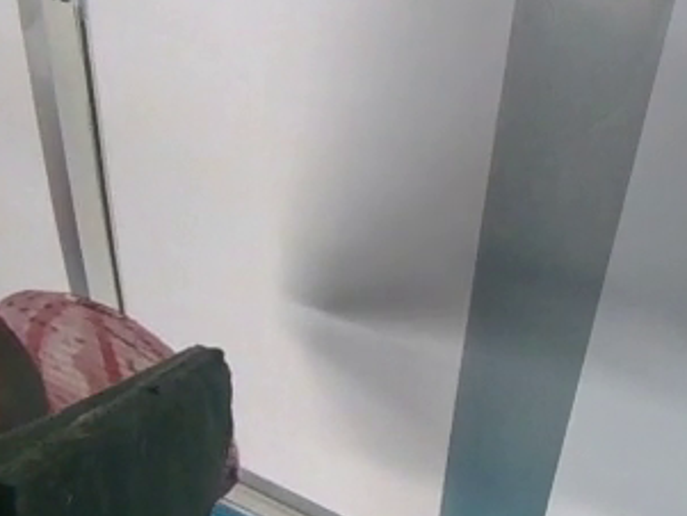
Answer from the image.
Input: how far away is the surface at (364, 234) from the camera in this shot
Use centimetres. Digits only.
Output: 15.7
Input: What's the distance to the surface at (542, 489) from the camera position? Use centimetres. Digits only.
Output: 17.4
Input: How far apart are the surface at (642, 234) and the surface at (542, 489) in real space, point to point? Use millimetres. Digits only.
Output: 60
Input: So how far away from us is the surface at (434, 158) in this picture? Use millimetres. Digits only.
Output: 142
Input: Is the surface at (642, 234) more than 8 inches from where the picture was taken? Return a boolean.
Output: False
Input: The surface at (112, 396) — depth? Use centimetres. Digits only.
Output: 12.8
